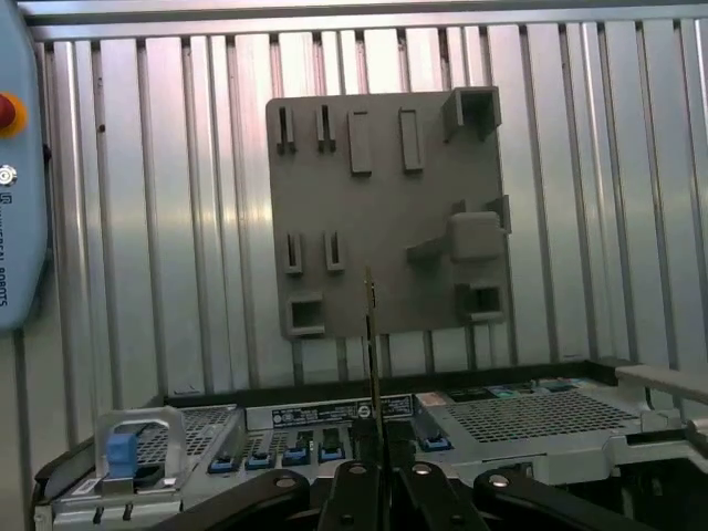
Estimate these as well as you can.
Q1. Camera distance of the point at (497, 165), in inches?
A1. Estimated at 16.0in.

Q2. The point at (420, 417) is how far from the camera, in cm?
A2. I'd say 34.6cm.

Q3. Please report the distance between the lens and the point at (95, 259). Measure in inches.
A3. The point at (95, 259) sits about 15.0in away.

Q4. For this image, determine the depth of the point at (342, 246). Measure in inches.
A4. 14.7in, roughly.

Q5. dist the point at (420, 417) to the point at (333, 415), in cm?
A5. I'd say 7.6cm.

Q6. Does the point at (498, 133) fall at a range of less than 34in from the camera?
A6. yes

